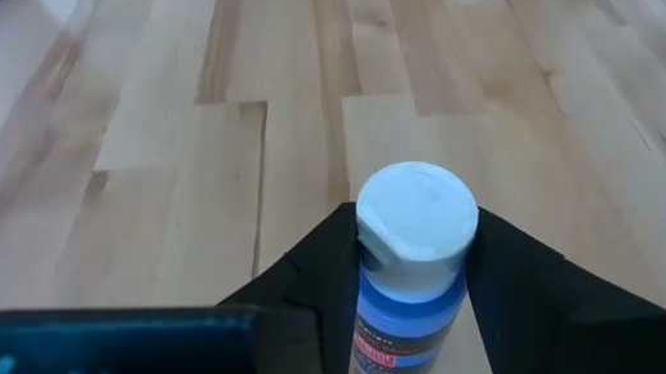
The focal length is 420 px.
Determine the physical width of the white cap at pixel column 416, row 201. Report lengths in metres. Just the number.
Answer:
0.025
